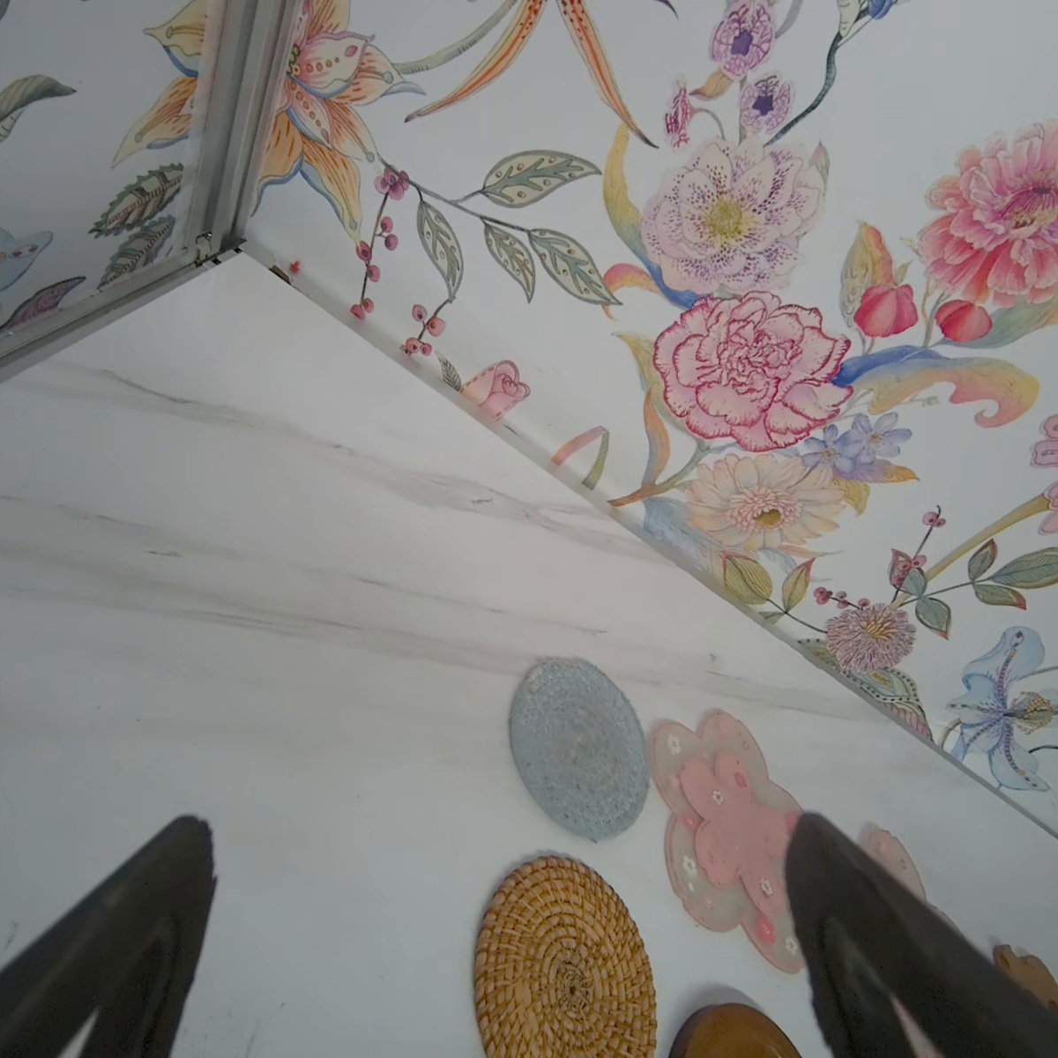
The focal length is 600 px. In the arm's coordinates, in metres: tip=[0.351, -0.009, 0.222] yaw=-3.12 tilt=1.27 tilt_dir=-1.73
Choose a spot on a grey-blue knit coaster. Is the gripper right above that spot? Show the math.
Grey-blue knit coaster: at (576, 736)
Going straight down, the gripper lands at: (222, 1013)
Gap right in the picture: about 0.176 m
Gap up in the picture: about 0.137 m
Picture right, in the arm's axes = (cos(yaw), sin(yaw)) = (cos(-3.12), sin(-3.12)) = (-1.000, -0.022)
Picture up, in the arm's axes = (-sin(yaw), cos(yaw)) = (0.022, -1.000)
Move = gap right * picture right + gap up * picture up = 0.176 * (-1.000, -0.022) + 0.137 * (0.022, -1.000) = (-0.173, -0.141) m
New position = tip + move = (0.351, -0.009) + (-0.173, -0.141) = (0.178, -0.150) m
Length of the move = sqrt((-0.173)^2 + (-0.141)^2) = 0.223 m
Lined up (within 0.02 m)? 0.223 >= 0.02, so no
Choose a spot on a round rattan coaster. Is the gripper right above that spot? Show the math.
Round rattan coaster: at (564, 989)
Going straight down, the gripper lands at: (222, 1013)
Gap right in the picture: about 0.157 m
Gap up in the picture: about 0.014 m
Picture right, in the arm's axes = (cos(yaw), sin(yaw)) = (cos(-3.12), sin(-3.12)) = (-1.000, -0.022)
Picture up, in the arm's axes = (-sin(yaw), cos(yaw)) = (0.022, -1.000)
Move = gap right * picture right + gap up * picture up = 0.157 * (-1.000, -0.022) + 0.014 * (0.022, -1.000) = (-0.157, -0.017) m
New position = tip + move = (0.351, -0.009) + (-0.157, -0.017) = (0.194, -0.026) m
Length of the move = sqrt((-0.157)^2 + (-0.017)^2) = 0.158 m
Lined up (within 0.02 m)? 0.158 >= 0.02, so no
